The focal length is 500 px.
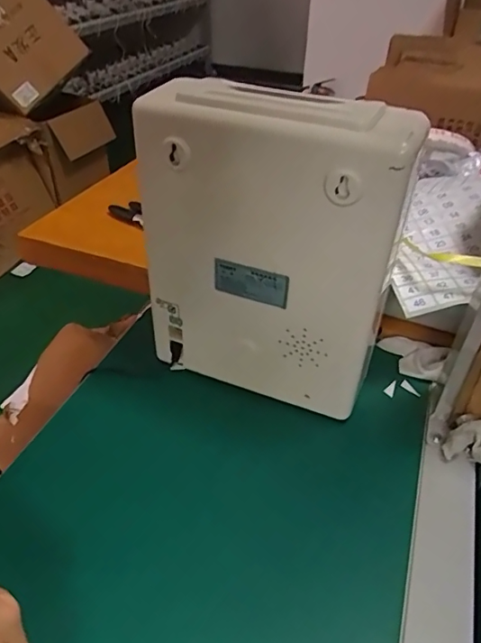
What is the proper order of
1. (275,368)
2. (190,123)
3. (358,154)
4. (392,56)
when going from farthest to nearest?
(392,56)
(275,368)
(190,123)
(358,154)

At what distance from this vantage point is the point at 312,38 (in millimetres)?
2312

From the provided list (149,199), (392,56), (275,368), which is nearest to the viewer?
(149,199)

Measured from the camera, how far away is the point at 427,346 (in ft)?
1.588

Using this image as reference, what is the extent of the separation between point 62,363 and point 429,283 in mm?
1112

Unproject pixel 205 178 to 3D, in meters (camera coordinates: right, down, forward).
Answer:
(-0.023, -0.096, 0.338)

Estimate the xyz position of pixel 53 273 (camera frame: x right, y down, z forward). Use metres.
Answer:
(-0.721, -0.184, 1.941)

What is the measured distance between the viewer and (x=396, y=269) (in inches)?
17.40

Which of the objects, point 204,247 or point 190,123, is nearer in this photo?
point 190,123

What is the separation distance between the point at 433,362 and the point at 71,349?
110.6cm

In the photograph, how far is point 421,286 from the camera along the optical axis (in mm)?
430

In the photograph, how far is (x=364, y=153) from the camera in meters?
0.285

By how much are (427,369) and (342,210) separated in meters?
0.213

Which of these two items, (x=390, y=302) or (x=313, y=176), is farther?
(x=390, y=302)

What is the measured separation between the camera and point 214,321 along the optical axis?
1.365 ft

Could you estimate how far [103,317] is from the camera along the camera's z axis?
6.295 feet

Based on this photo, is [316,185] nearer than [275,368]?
Yes

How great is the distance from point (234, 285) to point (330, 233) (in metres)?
0.087

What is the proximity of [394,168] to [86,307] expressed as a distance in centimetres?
177.3

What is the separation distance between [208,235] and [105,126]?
82.58 inches

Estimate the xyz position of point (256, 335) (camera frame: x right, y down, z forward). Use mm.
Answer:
(13, 11, 406)

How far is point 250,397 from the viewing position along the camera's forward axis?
449 mm

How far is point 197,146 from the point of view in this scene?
12.99 inches
